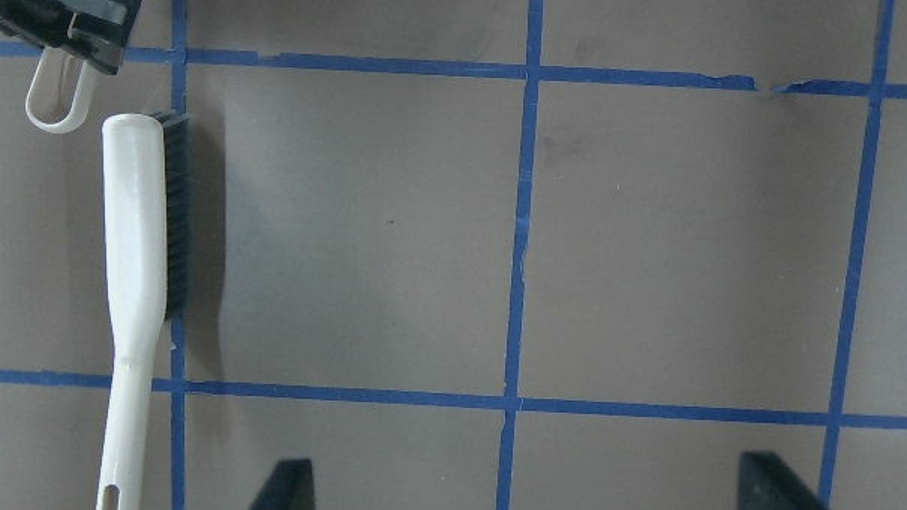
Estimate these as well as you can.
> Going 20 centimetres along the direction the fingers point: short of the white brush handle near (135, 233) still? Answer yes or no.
Yes
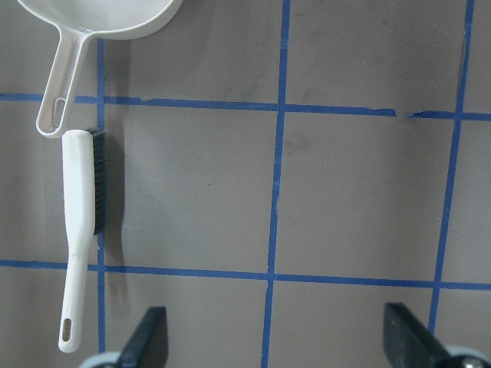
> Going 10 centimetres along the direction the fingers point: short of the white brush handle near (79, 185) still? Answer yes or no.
Yes
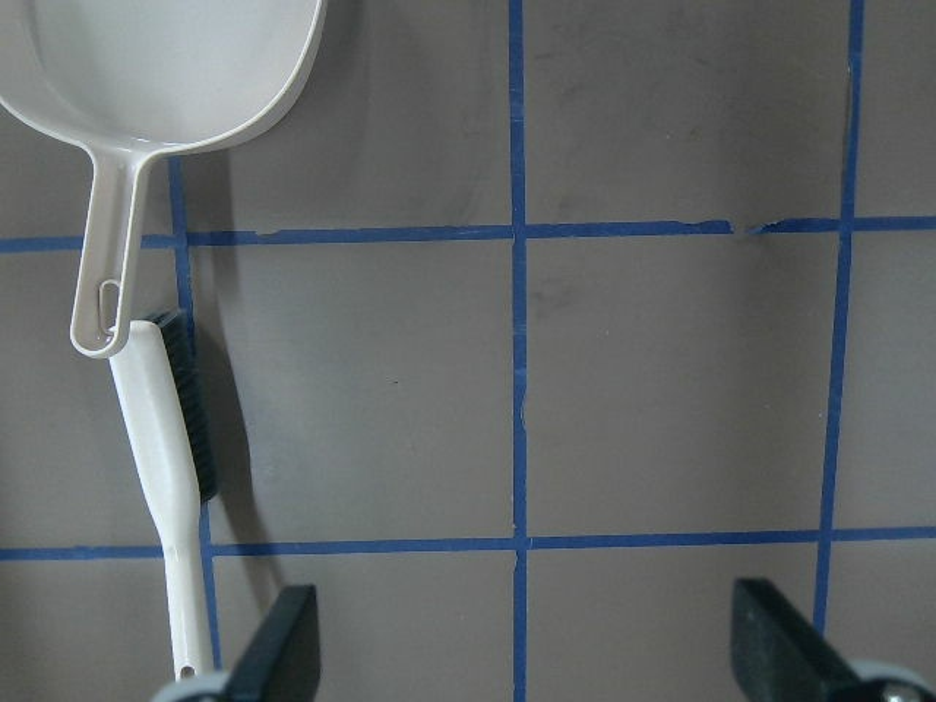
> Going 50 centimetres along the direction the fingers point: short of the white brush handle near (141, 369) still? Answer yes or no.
No
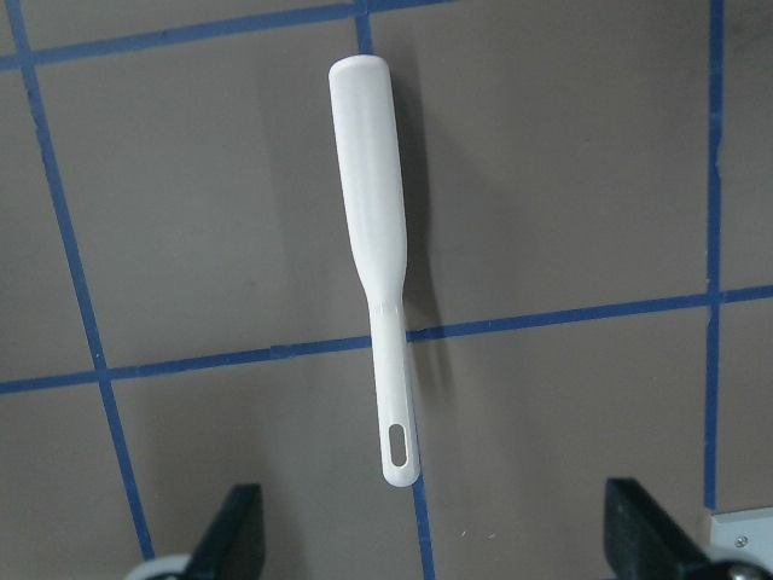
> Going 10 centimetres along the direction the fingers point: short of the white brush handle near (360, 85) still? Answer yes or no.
Yes
